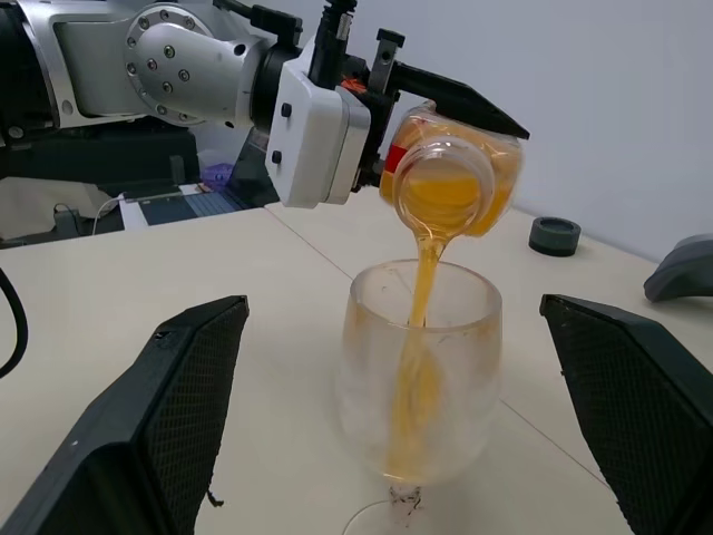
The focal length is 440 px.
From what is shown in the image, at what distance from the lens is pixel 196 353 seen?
7.2 cm

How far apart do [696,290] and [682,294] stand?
1.3cm

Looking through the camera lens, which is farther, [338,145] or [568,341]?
[338,145]

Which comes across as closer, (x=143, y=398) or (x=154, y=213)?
(x=143, y=398)

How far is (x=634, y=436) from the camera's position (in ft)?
0.227

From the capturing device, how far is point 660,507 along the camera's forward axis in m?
0.064

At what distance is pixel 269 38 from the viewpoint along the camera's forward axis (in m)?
0.226

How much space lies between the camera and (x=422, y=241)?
7.68 inches

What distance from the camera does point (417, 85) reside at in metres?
0.202

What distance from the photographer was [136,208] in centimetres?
98.7

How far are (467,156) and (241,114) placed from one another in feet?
0.387

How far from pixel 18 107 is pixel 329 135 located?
6.12 inches

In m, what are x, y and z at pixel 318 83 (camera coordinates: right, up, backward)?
(-0.012, 0.074, -0.177)

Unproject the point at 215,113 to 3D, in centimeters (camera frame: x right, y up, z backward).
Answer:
(-6.9, 7.9, -22.6)

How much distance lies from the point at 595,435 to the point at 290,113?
15.8 cm

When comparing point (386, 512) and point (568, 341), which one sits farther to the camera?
point (386, 512)

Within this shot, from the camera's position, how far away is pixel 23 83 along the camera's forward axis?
0.205 metres

